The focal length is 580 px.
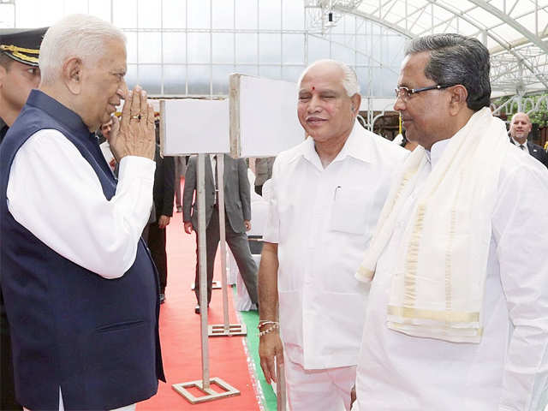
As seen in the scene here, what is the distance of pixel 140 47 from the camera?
64.6ft

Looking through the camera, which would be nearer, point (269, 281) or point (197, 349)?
point (269, 281)

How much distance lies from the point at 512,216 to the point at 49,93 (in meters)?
1.16

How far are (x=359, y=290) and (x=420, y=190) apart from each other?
593mm

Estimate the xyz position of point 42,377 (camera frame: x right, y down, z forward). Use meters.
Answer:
(-0.56, 0.41, 1.40)

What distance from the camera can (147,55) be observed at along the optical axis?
19.8 metres

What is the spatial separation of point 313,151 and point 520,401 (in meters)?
1.14

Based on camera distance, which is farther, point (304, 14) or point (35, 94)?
point (304, 14)

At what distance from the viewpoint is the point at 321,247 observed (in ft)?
6.70

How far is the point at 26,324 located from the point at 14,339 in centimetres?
8

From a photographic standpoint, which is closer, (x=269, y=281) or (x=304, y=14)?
(x=269, y=281)

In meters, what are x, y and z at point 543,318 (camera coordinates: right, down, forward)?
(0.61, 0.26, 1.32)

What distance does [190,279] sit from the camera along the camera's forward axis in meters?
6.81

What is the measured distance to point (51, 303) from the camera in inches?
53.6

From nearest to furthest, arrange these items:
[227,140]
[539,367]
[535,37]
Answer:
[539,367], [227,140], [535,37]

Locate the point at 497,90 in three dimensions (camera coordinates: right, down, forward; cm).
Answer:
(787, -405, 2050)

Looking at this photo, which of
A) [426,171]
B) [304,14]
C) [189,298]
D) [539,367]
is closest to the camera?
[539,367]

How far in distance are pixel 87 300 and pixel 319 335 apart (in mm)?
895

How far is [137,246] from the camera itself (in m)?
1.53

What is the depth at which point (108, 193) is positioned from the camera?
1457mm

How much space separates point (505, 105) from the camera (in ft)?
67.9

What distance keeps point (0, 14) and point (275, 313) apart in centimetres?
1178

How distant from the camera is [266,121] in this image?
9.76 feet
